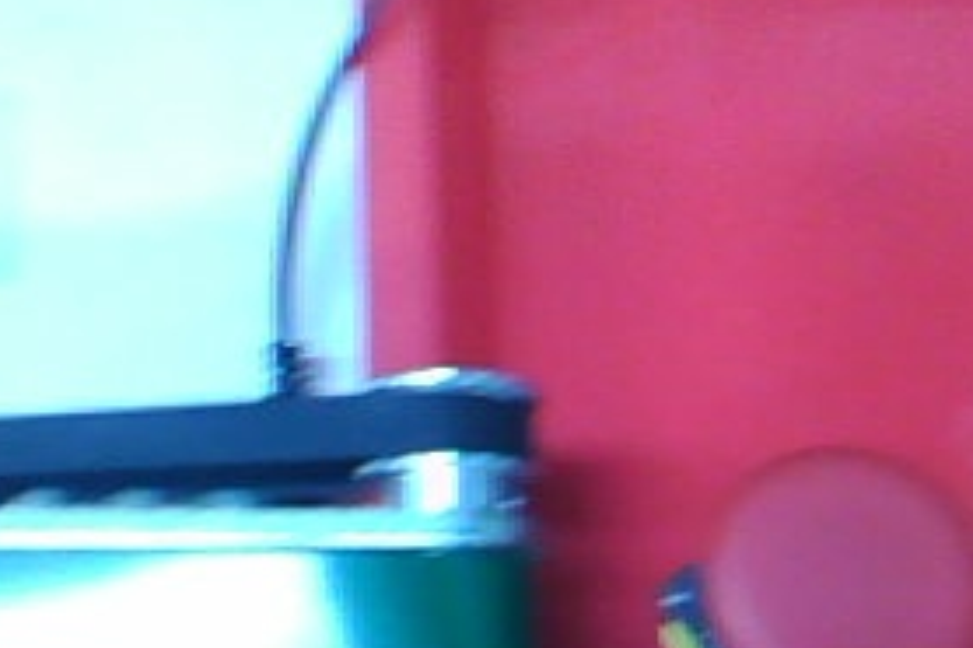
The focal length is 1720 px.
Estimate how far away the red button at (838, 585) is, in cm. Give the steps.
Actual size ≈ 3.6 cm
Edge pixels: (725, 640), (965, 526)
Size in the image = √((965 − 725)² + (640 − 526)²) = 266 px
Depth = focal length × actual size ÷ size in the image = 1720 × 3.6 ÷ 266 = 23.3 cm
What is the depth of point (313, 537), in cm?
24.6
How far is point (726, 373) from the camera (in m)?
0.321
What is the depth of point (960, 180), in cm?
32.9
